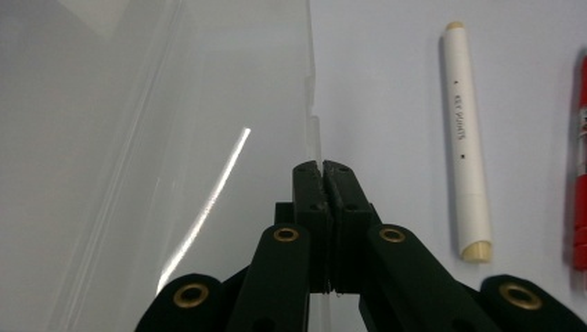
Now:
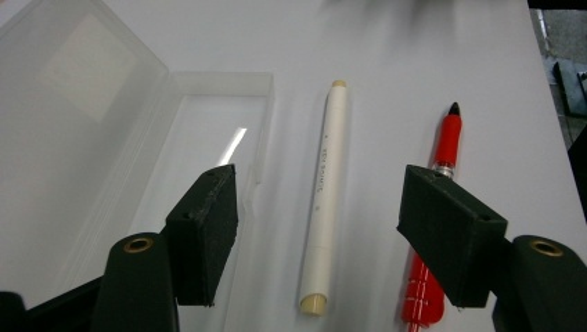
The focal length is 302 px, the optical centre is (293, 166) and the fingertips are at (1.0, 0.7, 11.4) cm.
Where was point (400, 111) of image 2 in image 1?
[528, 53]
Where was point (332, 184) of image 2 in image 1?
[474, 131]
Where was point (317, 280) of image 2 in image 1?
[479, 227]
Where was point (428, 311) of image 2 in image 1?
out of view
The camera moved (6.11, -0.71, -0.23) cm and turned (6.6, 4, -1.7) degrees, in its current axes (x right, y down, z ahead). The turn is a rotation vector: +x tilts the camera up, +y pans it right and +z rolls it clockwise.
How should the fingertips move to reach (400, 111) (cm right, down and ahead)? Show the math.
Match in image 1: (528, 53)
Lens distortion: small
With the camera's turn undone = (528, 53) rotated by (-6.6, -4, 1.7) degrees = (491, 102)
Shift in x = 491 - 400 = 91 px
Pixels from centre = 491 - 293 = 198 px
Depth = (focal length · move right - pixels from centre · move ahead) / shift = (302 · 6.11 - 198 · (-0.23)) / 91 = (1845.22 - (-45.54)) / 91 = 1890.76 / 91 = 20.8 cm
Right of the camera = (x - centre x) · depth / focal length = (400 - 293) · 20.8 / 302 = 7.4 cm
Down from the camera = (y - centre y) · depth / focal length = (111 - 166) · 20.8 / 302 = -3.8 cm
From the fingertips = (right, down, depth) - fingertips = (7.4, -3.8, 20.8) - (1.0, 0.7, 11.4) = (6.4, -4.5, 9.4) cm
Would closing now pinch that exact spot? no
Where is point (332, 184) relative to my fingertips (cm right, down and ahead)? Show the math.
Match in image 1: (474, 131)
Lens distortion: small
With the camera's turn undone = (474, 131) rotated by (-6.6, -4, 1.7) degrees = (446, 171)
Shift in x = 446 - 332 = 114 px
Pixels from centre = 446 - 293 = 153 px
Depth = (focal length · move right - pixels from centre · move ahead) / shift = (302 · 6.11 - 153 · (-0.23)) / 114 = (1845.22 - (-35.19)) / 114 = 1880.41 / 114 = 16.5 cm
Right of the camera = (x - centre x) · depth / focal length = (332 - 293) · 16.5 / 302 = 2.1 cm
Down from the camera = (y - centre y) · depth / focal length = (184 - 166) · 16.5 / 302 = 1.0 cm
From the fingertips = (right, down, depth) - fingertips = (2.1, 1.0, 16.5) - (1.0, 0.7, 11.4) = (1.1, 0.3, 5.1) cm
Would closing now pinch that exact spot? no
